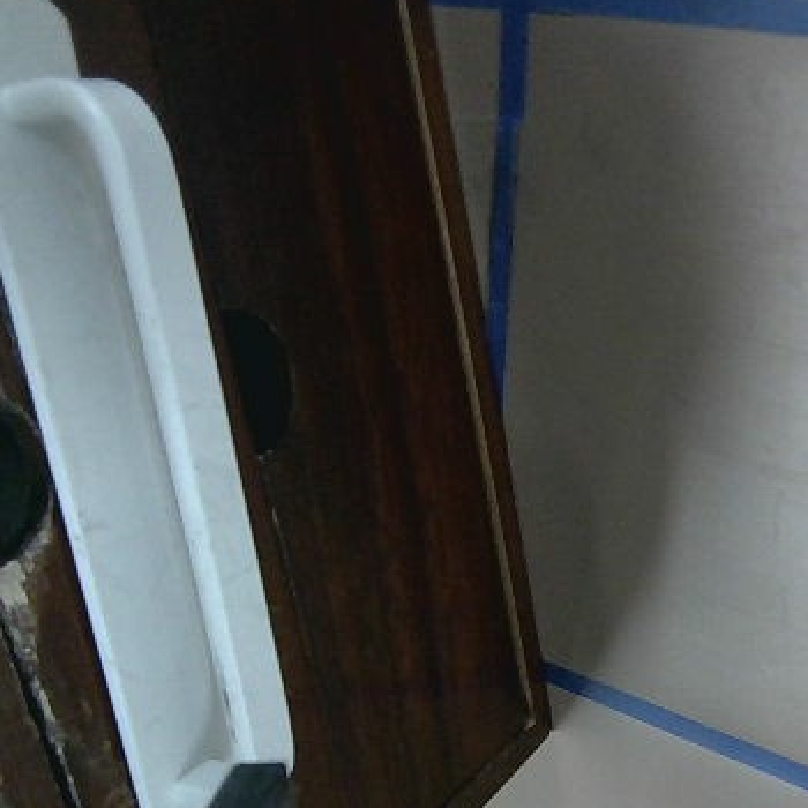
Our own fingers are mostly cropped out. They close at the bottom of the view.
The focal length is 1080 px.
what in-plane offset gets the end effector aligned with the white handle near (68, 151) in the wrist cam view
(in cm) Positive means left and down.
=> +10.8, -9.8
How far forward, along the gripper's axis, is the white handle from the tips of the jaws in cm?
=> 7.8
